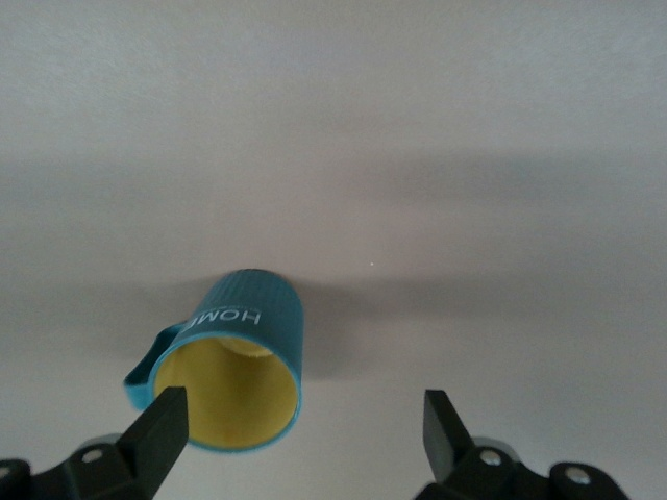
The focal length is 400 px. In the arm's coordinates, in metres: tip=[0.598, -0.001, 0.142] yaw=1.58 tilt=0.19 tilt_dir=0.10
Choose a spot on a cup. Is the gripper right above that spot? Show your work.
Cup: pixel (236, 367)
Going straight down, the gripper lands at: (315, 274)
Error right in the picture ≈ -0.063 m
Error up in the picture ≈ -0.067 m
Picture right, in the arm's axes = (cos(yaw), sin(yaw)) = (cos(1.58), sin(1.58)) = (-0.009, 1.000)
Picture up, in the arm's axes = (-sin(yaw), cos(yaw)) = (-1.000, -0.009)
Move = error right × picture right + error up × picture up = -0.063 × (-0.009, 1.000) + (-0.067) × (-1.000, -0.009) = (0.068, -0.062) m
Target = tip + move = (0.598, -0.001) + (0.068, -0.062) = (0.666, -0.063) m
Distance to move = √(0.068² + (-0.062)²) = 0.092 m
Lined up (within 0.02 m)? 0.092 ≥ 0.02, so no
